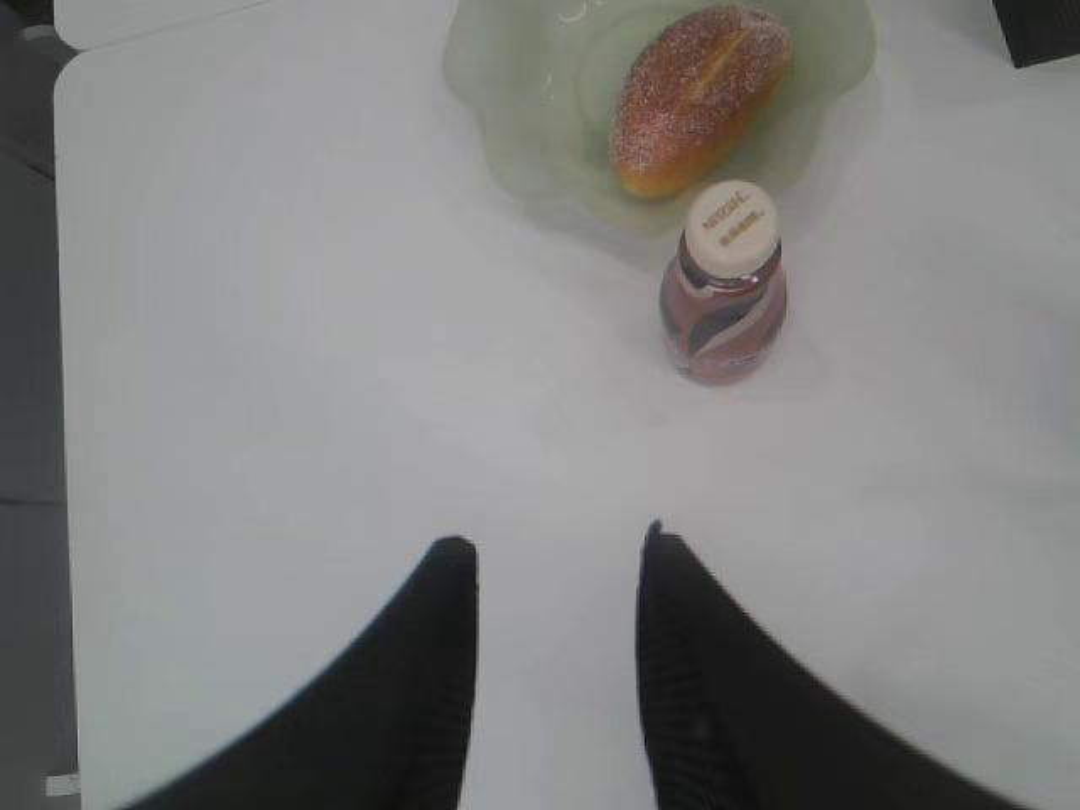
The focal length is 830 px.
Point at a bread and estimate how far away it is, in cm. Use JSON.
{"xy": [702, 80], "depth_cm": 40.7}
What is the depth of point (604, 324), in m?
0.46
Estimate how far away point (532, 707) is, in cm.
42.7
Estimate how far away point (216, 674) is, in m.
0.46
